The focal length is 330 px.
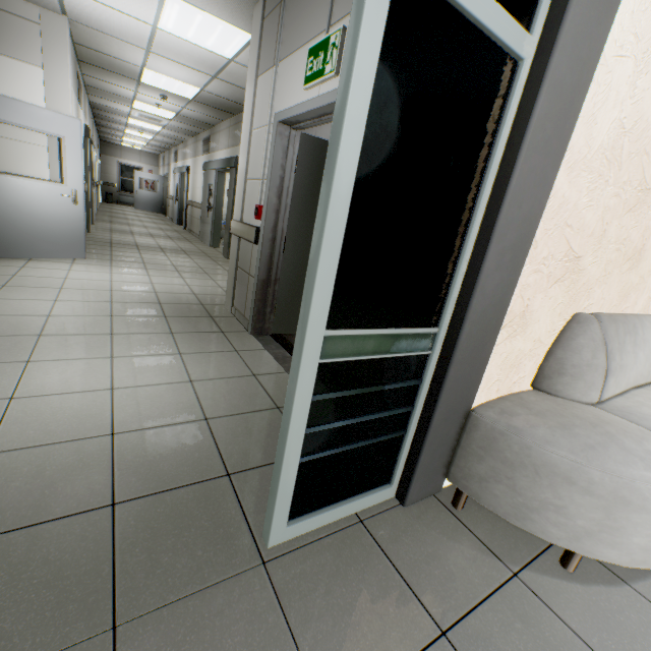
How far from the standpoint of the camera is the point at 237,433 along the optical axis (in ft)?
6.57

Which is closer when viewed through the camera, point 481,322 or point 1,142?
point 481,322

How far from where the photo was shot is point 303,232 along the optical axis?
11.4 ft

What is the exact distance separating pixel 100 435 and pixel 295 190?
8.69 ft

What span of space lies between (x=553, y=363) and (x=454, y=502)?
97cm

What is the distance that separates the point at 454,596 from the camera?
1314mm

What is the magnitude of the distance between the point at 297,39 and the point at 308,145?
2.59ft

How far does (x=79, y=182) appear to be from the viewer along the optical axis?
495 cm

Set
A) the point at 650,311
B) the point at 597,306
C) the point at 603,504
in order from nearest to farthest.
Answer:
the point at 603,504 < the point at 597,306 < the point at 650,311

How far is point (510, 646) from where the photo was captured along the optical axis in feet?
3.88

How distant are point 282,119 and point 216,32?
239 centimetres

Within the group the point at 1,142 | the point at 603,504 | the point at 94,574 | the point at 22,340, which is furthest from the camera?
the point at 1,142

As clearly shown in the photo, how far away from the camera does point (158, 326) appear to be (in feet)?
11.0

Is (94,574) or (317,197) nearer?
(94,574)

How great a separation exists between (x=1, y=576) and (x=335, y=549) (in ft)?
3.88

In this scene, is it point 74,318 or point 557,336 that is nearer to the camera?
point 557,336

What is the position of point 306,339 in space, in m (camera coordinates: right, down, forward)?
(-0.06, 0.05, 1.08)

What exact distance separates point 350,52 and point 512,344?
1527 millimetres

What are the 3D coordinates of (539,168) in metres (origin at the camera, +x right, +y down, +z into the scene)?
(0.84, -0.62, 1.28)

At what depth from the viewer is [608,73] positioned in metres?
1.35

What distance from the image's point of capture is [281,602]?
1179 millimetres

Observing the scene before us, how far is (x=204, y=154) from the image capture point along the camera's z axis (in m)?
10.3

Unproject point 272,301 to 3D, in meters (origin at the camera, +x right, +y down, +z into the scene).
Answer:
(-0.58, -0.26, 3.55)
